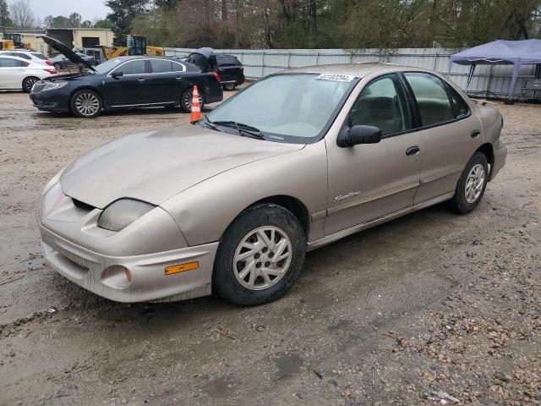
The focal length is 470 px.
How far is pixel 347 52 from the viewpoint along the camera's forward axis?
26203mm

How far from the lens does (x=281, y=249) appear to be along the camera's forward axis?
326cm

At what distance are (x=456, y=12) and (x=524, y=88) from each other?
248 inches

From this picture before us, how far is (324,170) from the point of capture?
3.42m

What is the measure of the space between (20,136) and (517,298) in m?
9.25

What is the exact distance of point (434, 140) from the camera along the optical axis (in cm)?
436

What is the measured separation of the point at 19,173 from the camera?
6.54 m

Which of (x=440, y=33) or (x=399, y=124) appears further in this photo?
(x=440, y=33)

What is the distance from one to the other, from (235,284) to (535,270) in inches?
101

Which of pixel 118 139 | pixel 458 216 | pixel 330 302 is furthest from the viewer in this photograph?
pixel 458 216

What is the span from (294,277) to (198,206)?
1.00 m

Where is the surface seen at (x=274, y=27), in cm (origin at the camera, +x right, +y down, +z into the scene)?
(31, -1431, 3866)

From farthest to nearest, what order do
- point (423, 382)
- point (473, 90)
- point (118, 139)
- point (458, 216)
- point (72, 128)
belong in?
point (473, 90), point (72, 128), point (458, 216), point (118, 139), point (423, 382)

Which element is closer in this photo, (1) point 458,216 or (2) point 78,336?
(2) point 78,336

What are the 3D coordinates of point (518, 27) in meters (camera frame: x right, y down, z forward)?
(12.32, -8.71, 23.53)

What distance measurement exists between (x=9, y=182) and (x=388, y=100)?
4.86 metres

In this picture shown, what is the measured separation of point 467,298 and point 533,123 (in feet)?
40.1

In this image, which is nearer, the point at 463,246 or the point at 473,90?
the point at 463,246

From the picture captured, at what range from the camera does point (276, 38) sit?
38.9m

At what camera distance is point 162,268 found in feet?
9.00

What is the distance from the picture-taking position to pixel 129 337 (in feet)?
9.46

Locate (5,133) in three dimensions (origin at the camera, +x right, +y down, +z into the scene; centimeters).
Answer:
(-547, -144, 979)

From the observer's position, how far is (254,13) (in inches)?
1499
